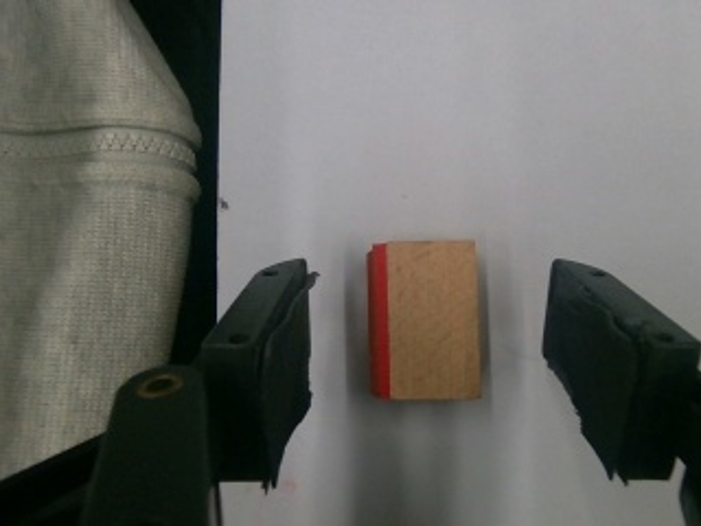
Question: How much distance separates the camera from the wooden block at (426, 321) (cm)?
Answer: Roughly 10.2 cm

Question: Depth reading at point (294, 441) (cm)?
Answer: Roughly 12.5 cm

Question: What distance separates the wooden block at (426, 321) from point (110, 235) (cm)?
Answer: Roughly 10.3 cm

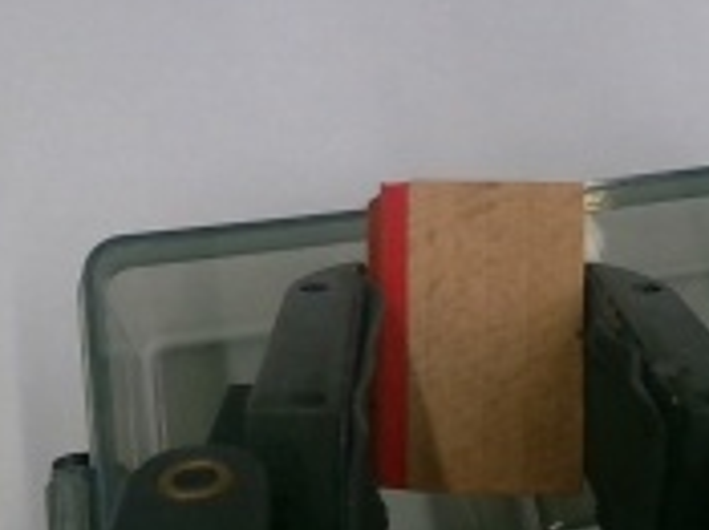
Question: How much distance separates the camera from the block at (476, 333) (cm)?
Answer: Roughly 8.2 cm

Question: Depth reading at point (670, 345) (cm)?
Answer: Roughly 7.8 cm

Question: What distance separates point (488, 285) from the block at (476, 333) (cm)?
Answer: Roughly 0.5 cm

